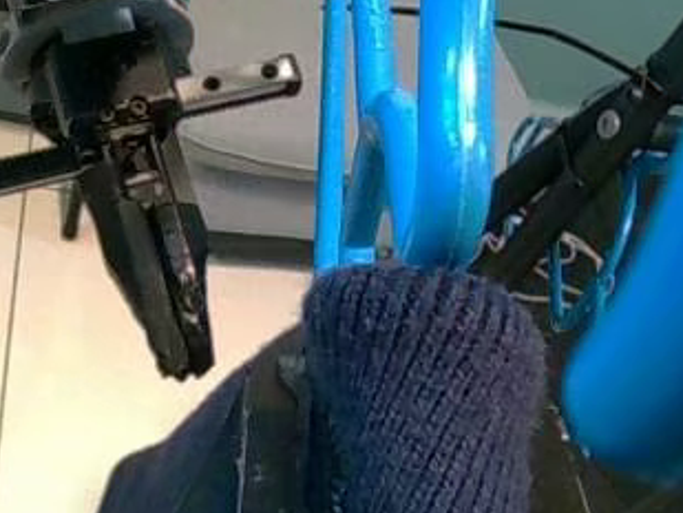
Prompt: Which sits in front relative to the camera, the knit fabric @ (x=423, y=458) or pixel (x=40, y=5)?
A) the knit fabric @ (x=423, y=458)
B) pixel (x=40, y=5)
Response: A) the knit fabric @ (x=423, y=458)

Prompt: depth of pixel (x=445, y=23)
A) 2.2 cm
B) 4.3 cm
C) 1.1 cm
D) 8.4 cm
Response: D) 8.4 cm

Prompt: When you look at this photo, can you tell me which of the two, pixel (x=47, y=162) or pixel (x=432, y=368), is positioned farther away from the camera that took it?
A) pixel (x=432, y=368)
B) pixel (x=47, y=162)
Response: B) pixel (x=47, y=162)

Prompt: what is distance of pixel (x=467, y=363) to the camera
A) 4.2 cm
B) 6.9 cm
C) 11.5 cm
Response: B) 6.9 cm

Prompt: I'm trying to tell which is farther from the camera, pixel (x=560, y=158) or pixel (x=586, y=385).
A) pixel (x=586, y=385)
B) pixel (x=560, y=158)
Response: B) pixel (x=560, y=158)

